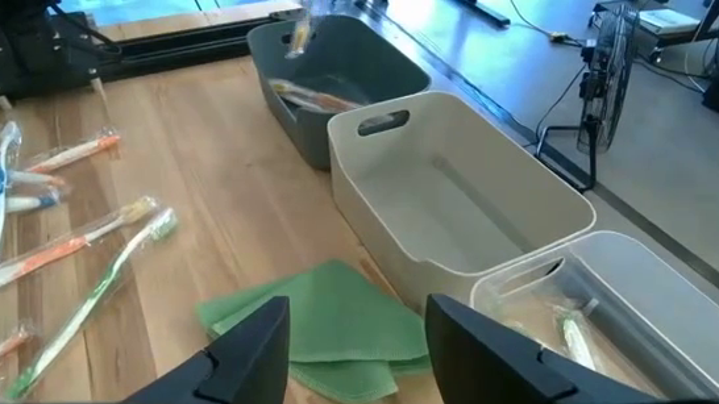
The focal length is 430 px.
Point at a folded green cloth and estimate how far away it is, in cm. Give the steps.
Location: (316, 328)
Endpoints: (292, 378), (348, 266)
Span in pixels = sqrt((348 - 292)^2 + (378 - 266)^2) = 125 px
Actual span: about 9.9 cm
Depth = focal length * actual span / span in pixels = 430 * 9.9 / 125 = 34.1 cm
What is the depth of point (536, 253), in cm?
27.3
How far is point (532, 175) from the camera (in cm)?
34.7
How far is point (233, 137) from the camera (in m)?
0.48
